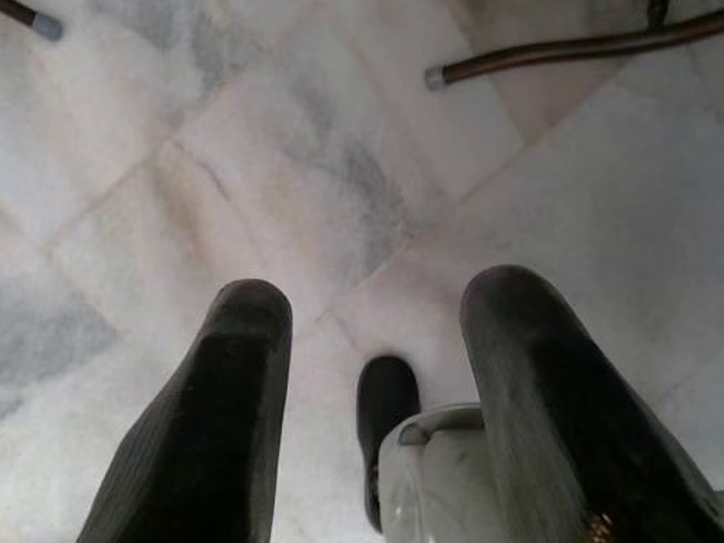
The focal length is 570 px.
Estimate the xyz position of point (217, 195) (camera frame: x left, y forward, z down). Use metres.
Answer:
(0.169, 0.653, -0.089)

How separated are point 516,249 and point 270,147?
31.2cm

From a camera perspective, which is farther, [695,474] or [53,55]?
[53,55]

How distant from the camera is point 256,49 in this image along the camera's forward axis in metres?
0.666

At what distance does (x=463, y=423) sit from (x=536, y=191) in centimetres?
43.9

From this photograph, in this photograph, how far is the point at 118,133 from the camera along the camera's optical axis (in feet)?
2.143

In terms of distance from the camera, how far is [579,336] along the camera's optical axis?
0.080m

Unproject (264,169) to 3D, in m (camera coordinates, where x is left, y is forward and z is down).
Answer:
(0.115, 0.657, -0.120)

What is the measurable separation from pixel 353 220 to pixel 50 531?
1.634 ft

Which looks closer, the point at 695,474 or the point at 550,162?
the point at 695,474

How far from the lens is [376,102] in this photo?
0.667m

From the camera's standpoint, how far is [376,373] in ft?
2.049

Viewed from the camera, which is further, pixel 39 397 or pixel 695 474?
pixel 39 397

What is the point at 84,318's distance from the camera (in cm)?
63.6

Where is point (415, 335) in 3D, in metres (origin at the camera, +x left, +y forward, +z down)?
(-0.061, 0.650, 0.073)

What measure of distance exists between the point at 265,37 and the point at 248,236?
240 mm

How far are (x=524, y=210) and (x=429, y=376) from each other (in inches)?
8.81

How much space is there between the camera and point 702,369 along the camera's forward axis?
0.667m

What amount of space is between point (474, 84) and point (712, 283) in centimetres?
36.7

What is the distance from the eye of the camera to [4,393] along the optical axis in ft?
2.059

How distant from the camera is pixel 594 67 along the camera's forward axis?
681 mm
